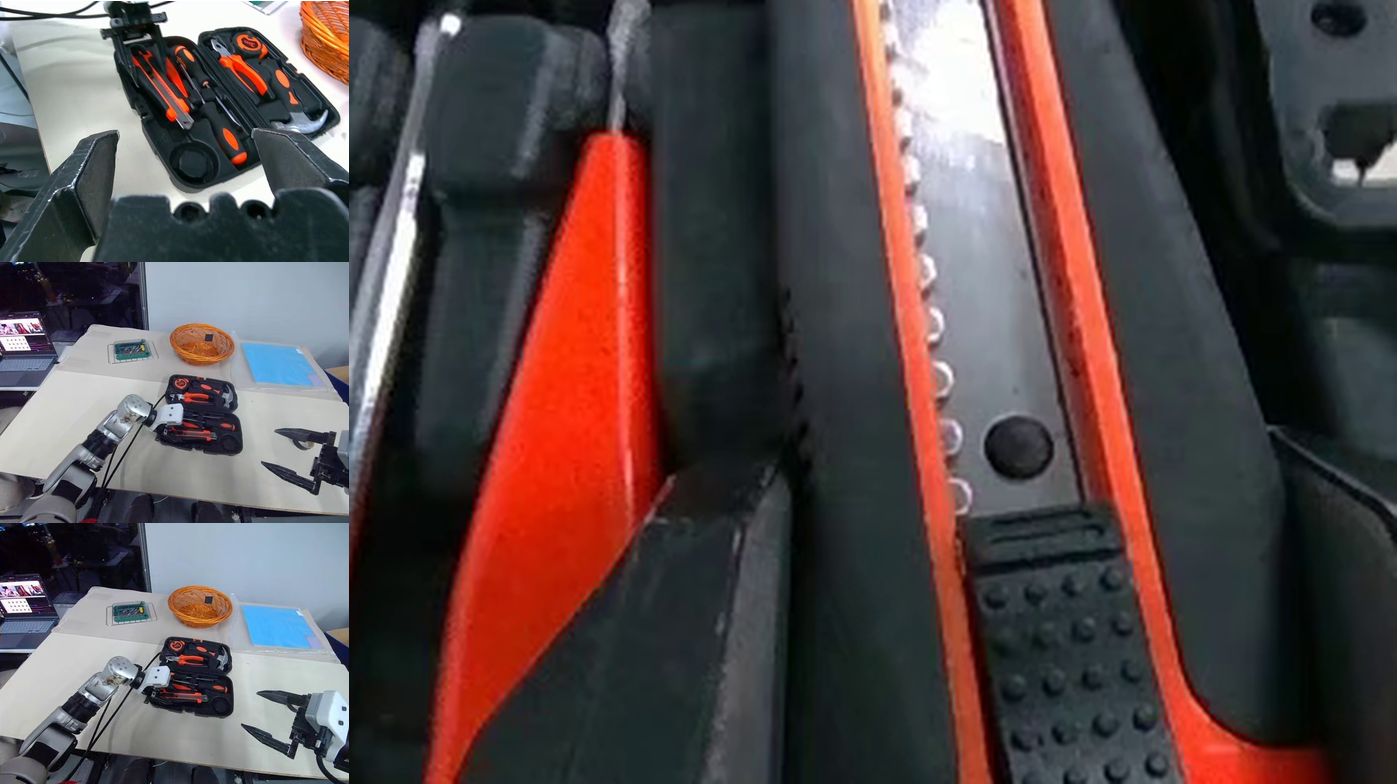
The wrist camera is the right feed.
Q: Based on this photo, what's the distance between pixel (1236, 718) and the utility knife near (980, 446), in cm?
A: Close to 2.9 cm.
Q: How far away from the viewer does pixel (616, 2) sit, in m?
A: 0.123 m from the camera.
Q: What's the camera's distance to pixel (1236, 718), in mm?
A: Around 85 mm.
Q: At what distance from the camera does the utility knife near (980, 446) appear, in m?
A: Around 0.101 m.
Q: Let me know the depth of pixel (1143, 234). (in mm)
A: The camera is 104 mm from pixel (1143, 234).
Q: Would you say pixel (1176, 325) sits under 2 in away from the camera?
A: No.
